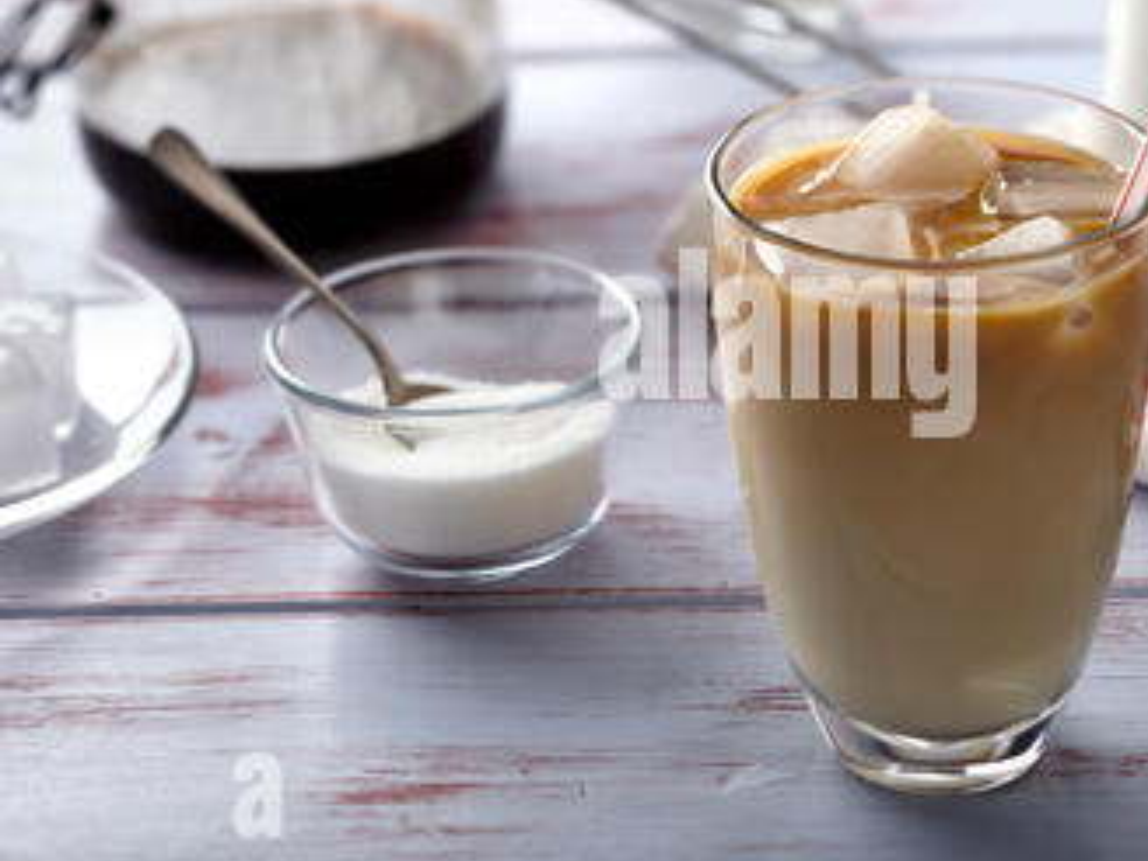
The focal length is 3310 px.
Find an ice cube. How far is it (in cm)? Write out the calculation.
Position in the image: (915, 159)
Opposite edges: (841, 159), (999, 159)
Apparent span = 999 − 841 = 158 px
Physical span ≈ 3.1 cm
Depth = focal length × physical span / apparent span = 3310 × 3.1 / 158 = 64.9 cm
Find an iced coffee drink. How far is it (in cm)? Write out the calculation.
Position in the image: (936, 404)
Opposite edges: (929, 82), (943, 789)
Apparent span = √((943 − 929)² + (789 − 82)²) = 707 px
Physical span ≈ 13.8 cm
Depth = focal length × physical span / apparent span = 3310 × 13.8 / 707 = 64.6 cm
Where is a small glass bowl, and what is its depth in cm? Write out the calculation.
Position in the image: (460, 442)
Opposite edges: (302, 456), (635, 351)
Apparent span = √((635 − 302)² + (456 − 351)²) = 349 px
Physical span ≈ 7.8 cm
Depth = focal length × physical span / apparent span = 3310 × 7.8 / 349 = 74.0 cm
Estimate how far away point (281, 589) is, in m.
0.739
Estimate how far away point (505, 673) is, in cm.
70.6
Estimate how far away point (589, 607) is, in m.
0.730
